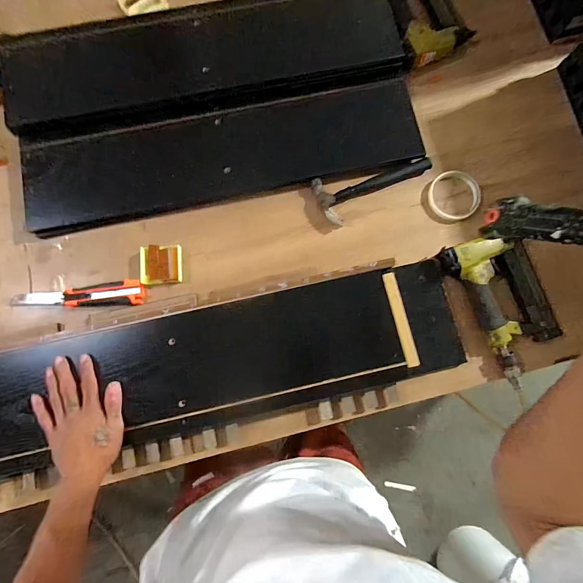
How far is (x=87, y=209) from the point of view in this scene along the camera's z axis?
22.75 inches

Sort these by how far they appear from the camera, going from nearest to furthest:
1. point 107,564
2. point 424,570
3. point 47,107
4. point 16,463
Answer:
point 424,570 → point 16,463 → point 47,107 → point 107,564

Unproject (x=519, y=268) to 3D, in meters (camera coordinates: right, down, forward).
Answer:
(0.375, -0.038, 0.533)

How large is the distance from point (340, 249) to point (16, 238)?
57.5 cm

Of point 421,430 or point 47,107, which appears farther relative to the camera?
point 421,430

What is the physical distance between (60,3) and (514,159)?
923 mm

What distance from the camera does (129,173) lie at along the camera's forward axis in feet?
1.92

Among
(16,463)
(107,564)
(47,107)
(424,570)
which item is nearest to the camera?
(424,570)

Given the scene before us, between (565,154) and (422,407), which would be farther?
(422,407)

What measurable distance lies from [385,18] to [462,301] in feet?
1.75

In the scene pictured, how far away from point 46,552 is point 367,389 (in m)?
0.44

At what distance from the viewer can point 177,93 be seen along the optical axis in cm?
60.3

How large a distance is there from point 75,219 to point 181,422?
1.315 feet

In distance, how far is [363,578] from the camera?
0.28 metres

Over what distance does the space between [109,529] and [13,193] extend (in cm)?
131.8

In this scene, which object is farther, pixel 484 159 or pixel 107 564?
pixel 107 564

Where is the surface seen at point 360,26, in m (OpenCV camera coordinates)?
(0.129, -0.496, 0.605)

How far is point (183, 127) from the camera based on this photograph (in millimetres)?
575

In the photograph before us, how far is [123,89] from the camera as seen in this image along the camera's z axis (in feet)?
1.88

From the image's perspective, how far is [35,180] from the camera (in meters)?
0.57

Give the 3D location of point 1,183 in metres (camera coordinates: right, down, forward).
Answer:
(-0.529, -0.197, 0.589)

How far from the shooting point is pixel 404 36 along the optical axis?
0.59m

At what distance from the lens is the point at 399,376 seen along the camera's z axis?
1.684 feet
